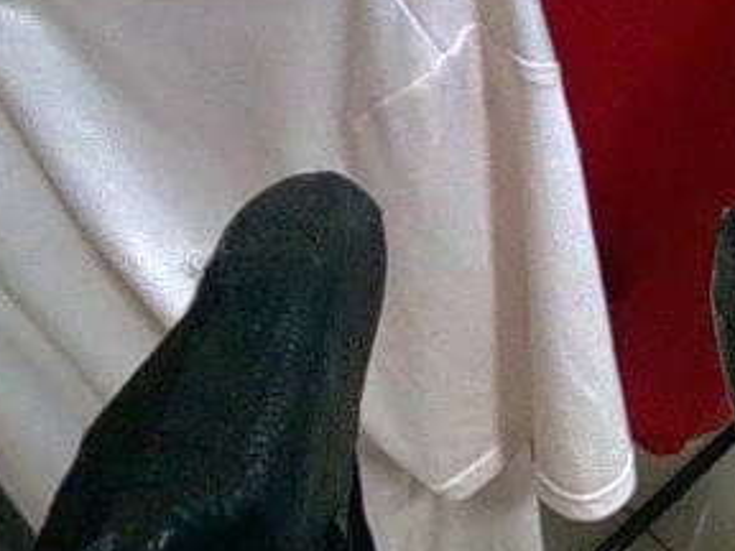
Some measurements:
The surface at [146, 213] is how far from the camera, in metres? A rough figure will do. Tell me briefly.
In this image, the depth of the surface at [146, 213] is roughly 0.34 metres.
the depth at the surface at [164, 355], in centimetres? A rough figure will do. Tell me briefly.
From the viewpoint of this photo, the surface at [164, 355] is 7 centimetres away.
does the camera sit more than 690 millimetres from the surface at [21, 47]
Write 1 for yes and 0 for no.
0
